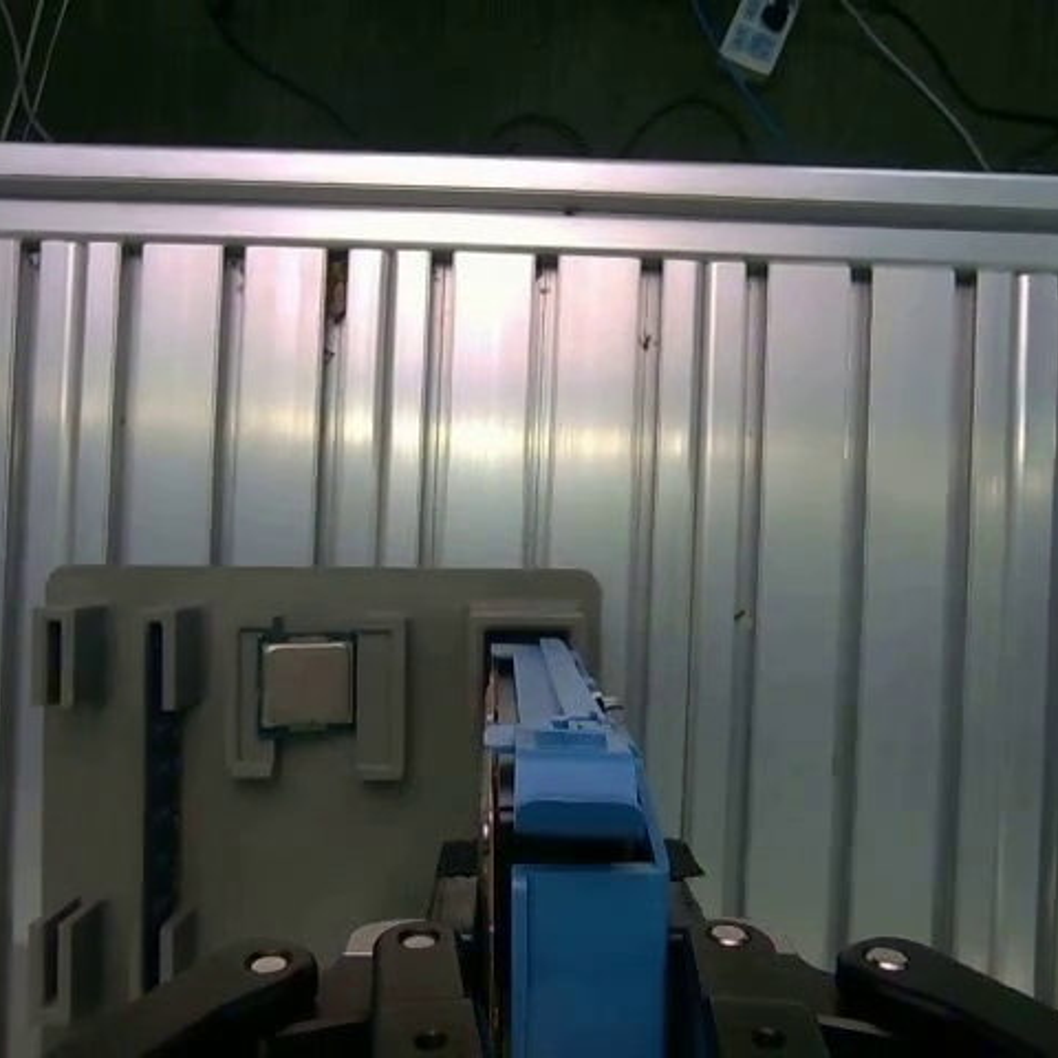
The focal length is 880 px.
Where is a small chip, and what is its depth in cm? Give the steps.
Position in the image: (309, 686)
Opposite edges: (261, 684), (353, 684)
Size in the image = 353 − 261 = 92 px
Physical size ≈ 3.3 cm
Distance from the camera = focal length × physical size ÷ size in the image = 880 × 3.3 ÷ 92 = 31.6 cm
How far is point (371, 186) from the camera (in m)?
0.333
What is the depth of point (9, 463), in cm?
33.3
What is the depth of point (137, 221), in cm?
33.5
